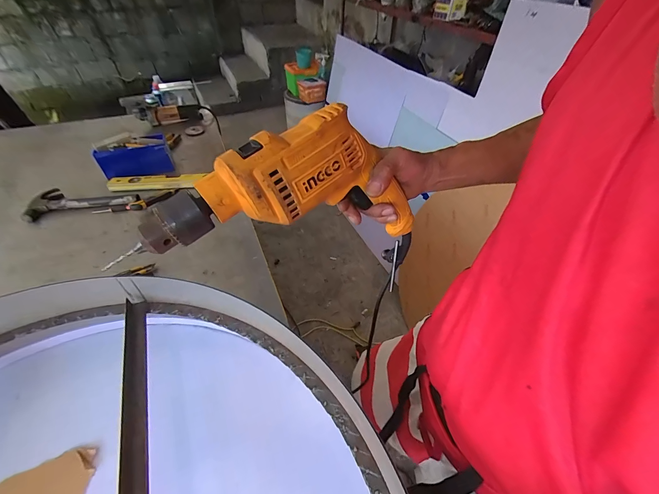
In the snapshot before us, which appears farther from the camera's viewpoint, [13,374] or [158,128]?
[158,128]

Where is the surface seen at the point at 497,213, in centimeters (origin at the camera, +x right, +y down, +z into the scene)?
(59.5, -11.7, 103.7)

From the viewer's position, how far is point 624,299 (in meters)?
0.153

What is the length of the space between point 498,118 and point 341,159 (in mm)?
1075

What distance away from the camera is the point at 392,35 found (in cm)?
202.7

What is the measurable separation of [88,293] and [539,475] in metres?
0.672

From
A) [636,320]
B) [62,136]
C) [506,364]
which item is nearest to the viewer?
[636,320]

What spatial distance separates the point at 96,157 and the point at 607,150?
47.88 inches

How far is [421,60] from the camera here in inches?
69.17

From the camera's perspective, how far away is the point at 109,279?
50.8 cm

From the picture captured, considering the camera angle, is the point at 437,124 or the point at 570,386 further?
the point at 437,124

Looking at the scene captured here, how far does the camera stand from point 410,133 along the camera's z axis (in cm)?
135.7

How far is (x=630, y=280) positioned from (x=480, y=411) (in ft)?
0.667

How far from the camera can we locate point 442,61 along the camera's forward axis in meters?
1.453

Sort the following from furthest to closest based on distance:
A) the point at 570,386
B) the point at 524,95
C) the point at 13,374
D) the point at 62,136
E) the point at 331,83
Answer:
1. the point at 331,83
2. the point at 62,136
3. the point at 524,95
4. the point at 13,374
5. the point at 570,386

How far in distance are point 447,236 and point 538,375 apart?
35.45 inches

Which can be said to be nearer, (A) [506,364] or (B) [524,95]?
(A) [506,364]

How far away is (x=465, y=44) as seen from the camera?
4.582 ft

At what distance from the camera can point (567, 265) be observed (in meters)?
0.186

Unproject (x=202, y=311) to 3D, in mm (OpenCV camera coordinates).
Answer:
(-236, 120, 544)

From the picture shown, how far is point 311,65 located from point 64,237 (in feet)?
7.638

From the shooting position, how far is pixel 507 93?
40.99 inches

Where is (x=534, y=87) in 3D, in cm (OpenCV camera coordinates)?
(70.0, -54.3, 99.5)
